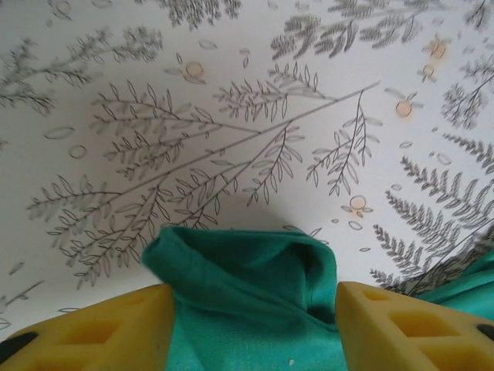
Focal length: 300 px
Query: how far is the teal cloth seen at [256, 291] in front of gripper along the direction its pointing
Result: The teal cloth is 1.2 cm ahead.
